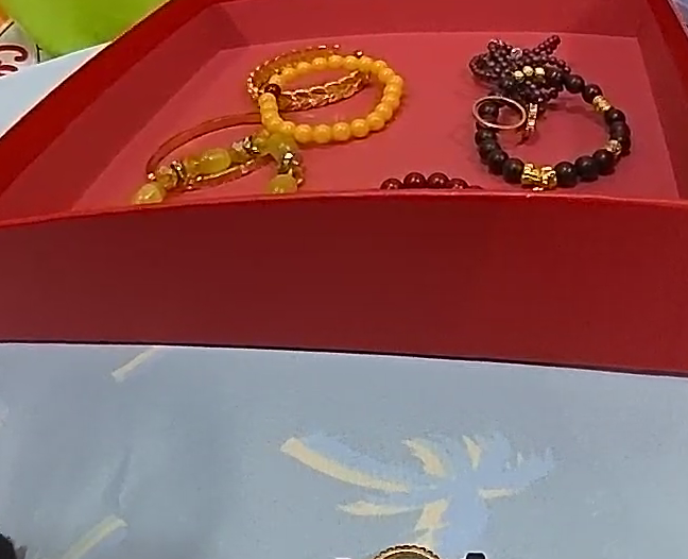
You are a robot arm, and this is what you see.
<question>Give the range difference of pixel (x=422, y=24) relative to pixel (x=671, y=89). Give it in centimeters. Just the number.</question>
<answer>12.2</answer>
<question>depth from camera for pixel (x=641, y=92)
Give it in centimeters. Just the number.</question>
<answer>26.0</answer>
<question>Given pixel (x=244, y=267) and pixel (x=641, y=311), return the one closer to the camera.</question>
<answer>pixel (x=641, y=311)</answer>
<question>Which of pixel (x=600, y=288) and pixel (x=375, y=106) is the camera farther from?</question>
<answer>pixel (x=375, y=106)</answer>
